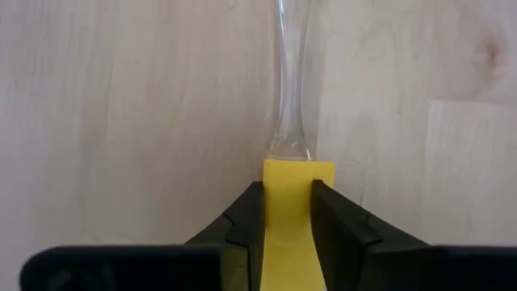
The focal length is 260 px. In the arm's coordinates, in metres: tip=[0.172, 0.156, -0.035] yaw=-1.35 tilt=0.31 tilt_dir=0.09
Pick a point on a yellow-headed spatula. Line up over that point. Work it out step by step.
Yellow-headed spatula: at (288, 175)
Where the gripper would land: (285, 191)
Error right in the picture ≈ -0.002 m
Error up in the picture ≈ 0.010 m
Picture right, in the arm's axes = (cos(yaw), sin(yaw)) = (cos(-1.35), sin(-1.35)) = (0.219, -0.976)
Picture up, in the arm's axes = (-sin(yaw), cos(yaw)) = (0.976, 0.219)
Move = error right · picture right + error up · picture up = -0.002 · (0.219, -0.976) + 0.010 · (0.976, 0.219) = (0.009, 0.004) m
New position = tip + move = (0.172, 0.156) + (0.009, 0.004) = (0.181, 0.160) m
Length of the move = √(0.009² + 0.004²) = 0.010 m
Lined up already (within 0.02 m)? 0.010 < 0.02, so yes
